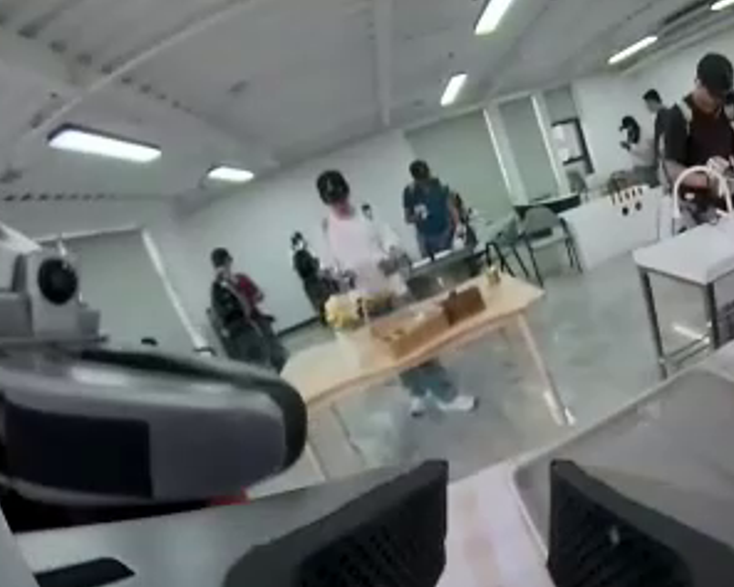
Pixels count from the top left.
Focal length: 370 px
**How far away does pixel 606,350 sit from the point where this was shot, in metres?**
2.072 metres

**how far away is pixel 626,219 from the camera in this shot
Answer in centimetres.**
337.1 centimetres

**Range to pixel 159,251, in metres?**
5.396 metres

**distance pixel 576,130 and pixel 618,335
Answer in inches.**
136.8 inches

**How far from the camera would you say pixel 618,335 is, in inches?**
84.2 inches

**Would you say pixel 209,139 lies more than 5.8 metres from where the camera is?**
no

